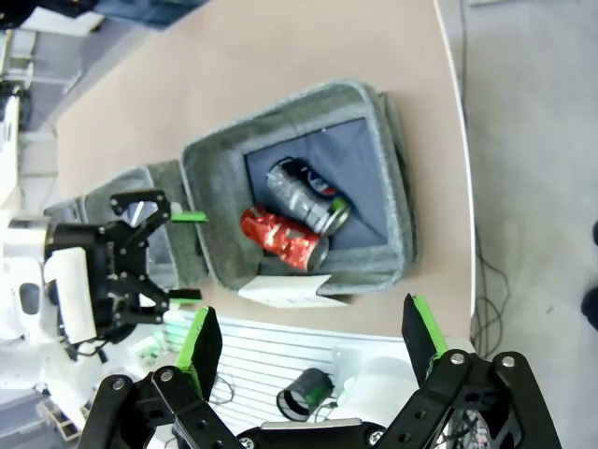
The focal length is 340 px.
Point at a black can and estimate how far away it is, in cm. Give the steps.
Position in the image: (312, 200)
Edge pixels: (274, 166), (341, 226)
Span in the image = sqrt((341 - 274)^2 + (226 - 166)^2) = 90 px
Actual span ≈ 11.9 cm
Distance from the camera = focal length * actual span / span in the image = 340 * 11.9 / 90 = 45.0 cm
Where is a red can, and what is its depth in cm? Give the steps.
Position in the image: (281, 236)
Edge pixels: (241, 217), (324, 258)
Span in the image = sqrt((324 - 241)^2 + (258 - 217)^2) = 93 px
Actual span ≈ 13.5 cm
Distance from the camera = focal length * actual span / span in the image = 340 * 13.5 / 93 = 49.4 cm
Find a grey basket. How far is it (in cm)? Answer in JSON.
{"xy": [212, 164], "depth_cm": 49.9}
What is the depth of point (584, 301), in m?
0.902
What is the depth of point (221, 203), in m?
0.511
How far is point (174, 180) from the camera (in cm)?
54.3
